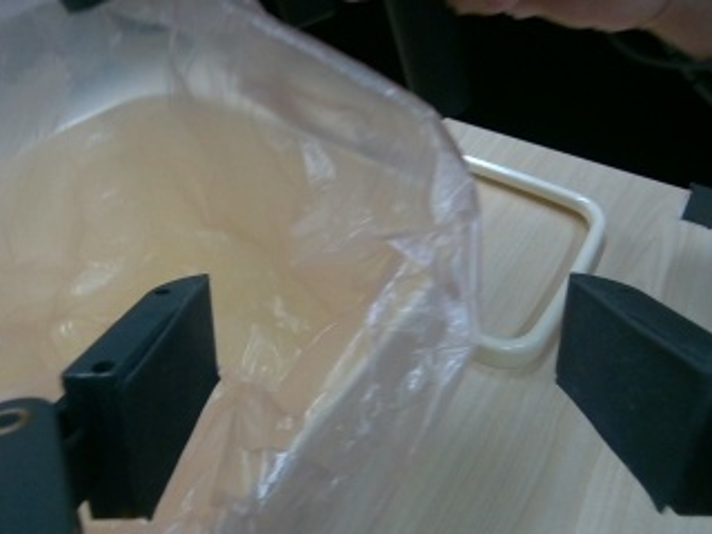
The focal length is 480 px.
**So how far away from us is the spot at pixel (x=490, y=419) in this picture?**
252 millimetres

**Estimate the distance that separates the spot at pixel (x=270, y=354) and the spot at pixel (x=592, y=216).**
251 millimetres

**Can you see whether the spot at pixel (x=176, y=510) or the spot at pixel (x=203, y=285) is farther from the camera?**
the spot at pixel (x=176, y=510)

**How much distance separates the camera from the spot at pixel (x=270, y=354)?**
253 millimetres

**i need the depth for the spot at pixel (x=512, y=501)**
224 millimetres

